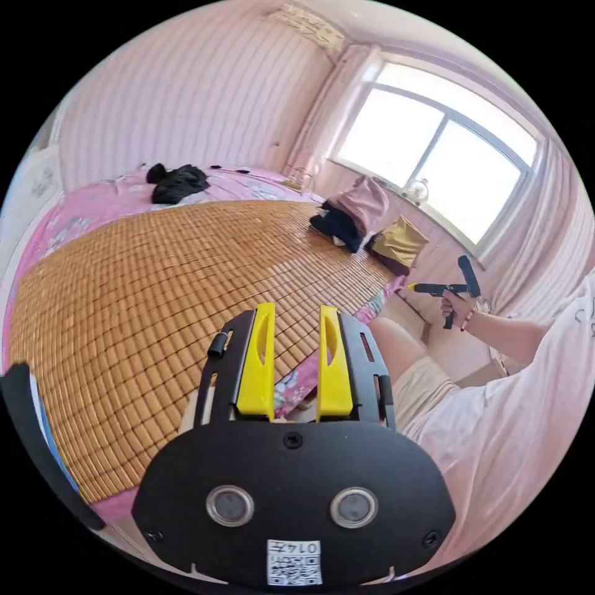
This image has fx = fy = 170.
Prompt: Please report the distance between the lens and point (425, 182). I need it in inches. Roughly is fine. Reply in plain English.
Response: The z-distance from the camera to point (425, 182) is 50 in.

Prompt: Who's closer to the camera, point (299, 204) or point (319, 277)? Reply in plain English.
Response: Of point (299, 204) and point (319, 277), nearest the camera position is point (319, 277).

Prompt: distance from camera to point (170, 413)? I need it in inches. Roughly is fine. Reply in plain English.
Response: Measured from the camera, point (170, 413) is 8 in away.

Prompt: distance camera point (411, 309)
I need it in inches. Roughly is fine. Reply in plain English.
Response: Relative to the camera, point (411, 309) sits at a depth of 71 in.

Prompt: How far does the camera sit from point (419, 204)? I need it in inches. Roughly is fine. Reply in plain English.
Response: The distance between the lens and point (419, 204) is 55 in.

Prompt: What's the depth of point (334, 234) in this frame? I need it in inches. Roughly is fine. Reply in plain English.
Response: Looking through the camera, point (334, 234) is about 31 in away.

